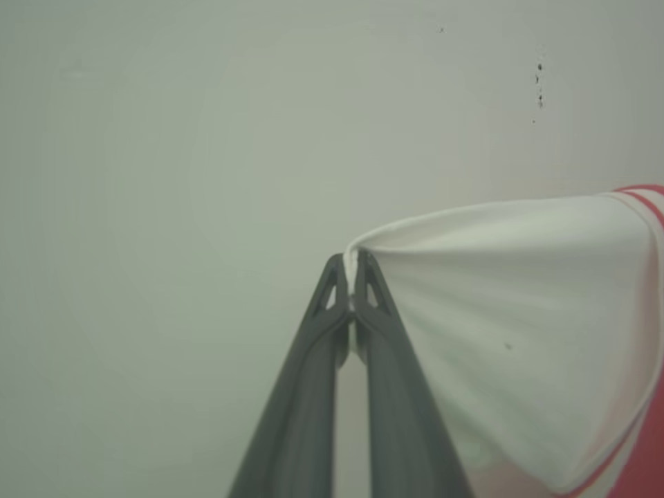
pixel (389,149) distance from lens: 0.40m
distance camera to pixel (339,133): 0.38m
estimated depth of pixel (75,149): 0.34m
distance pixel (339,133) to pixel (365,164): 0.05m
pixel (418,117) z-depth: 0.40m
